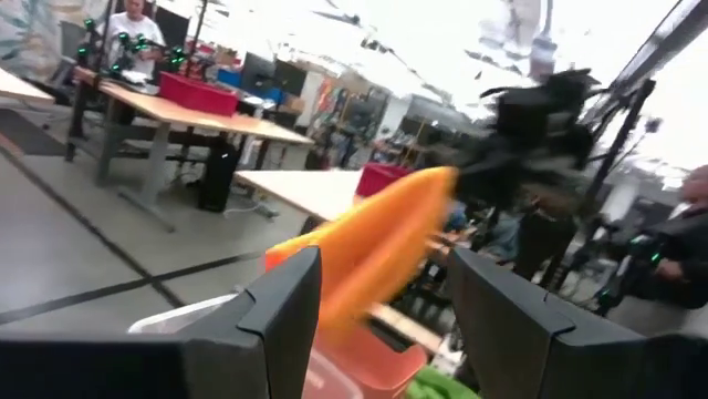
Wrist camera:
Operator: The spot at pixel x=454, y=241 closer than the spot at pixel x=458, y=376?
Robot: no
Operator: Say whether the spot at pixel x=361, y=67 is located less than 3 m from the camera that shot this.
Robot: no
Operator: Of the spot at pixel x=336, y=161 and the spot at pixel x=169, y=198, which is a longer way from the camera?
Robot: the spot at pixel x=336, y=161
Operator: What is the distance between the camera and the spot at pixel x=437, y=85? Round it.
Robot: 5.2 m
